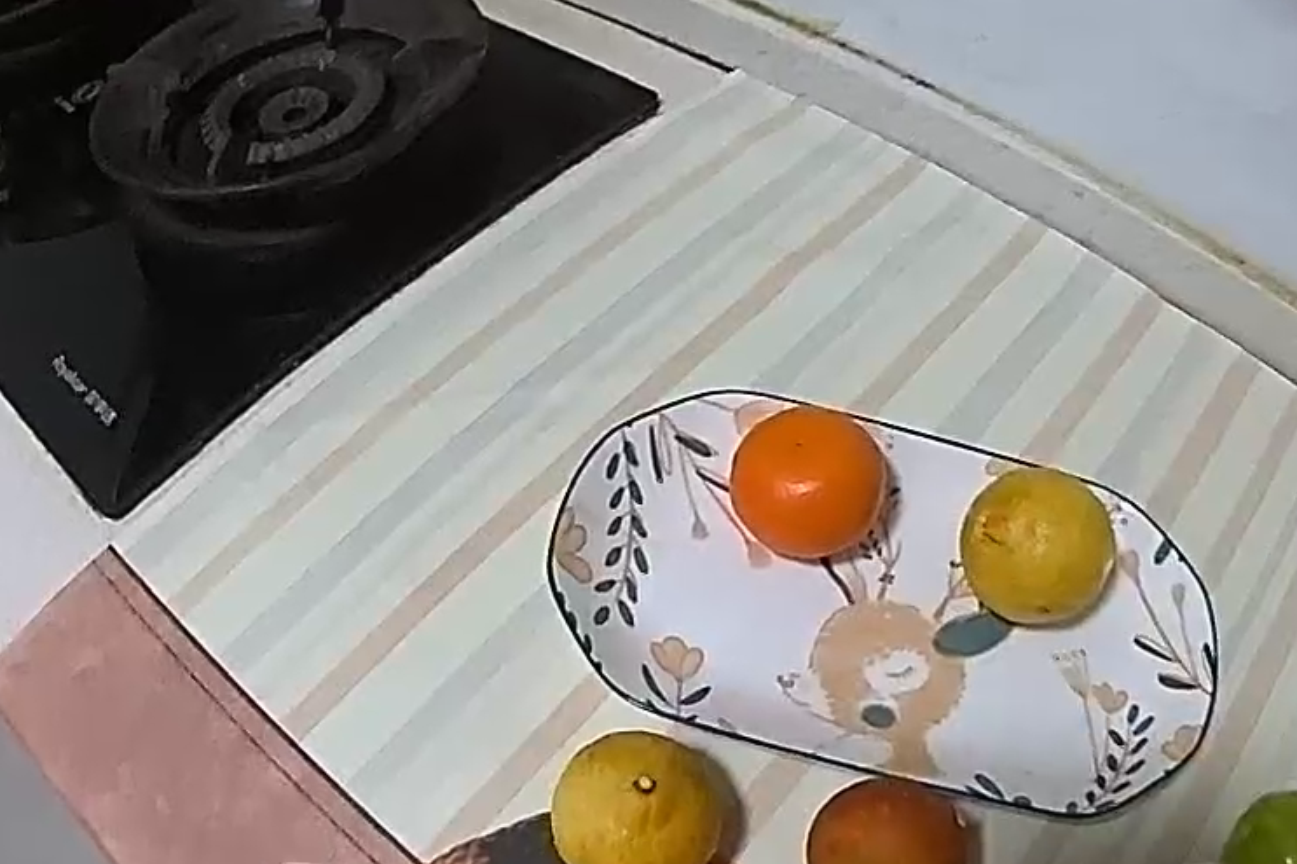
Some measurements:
(1) With x set to the yellow citrus's center column, would img[:, :x] contain the round orange tangerine located at [810, 482]'s center?
(a) no
(b) yes
Solution: (b)
(2) From the camera's viewpoint, should the yellow citrus be moved left or right to close the sideways gap to the round orange tangerine located at [810, 482]?
(a) right
(b) left
Solution: (b)
(3) One statement says the oval floral ceramic plate located at [1159, 683] is right of the image centre; another says it is left. Which should be accepted, the first or the second?
(a) the second
(b) the first
Solution: (b)
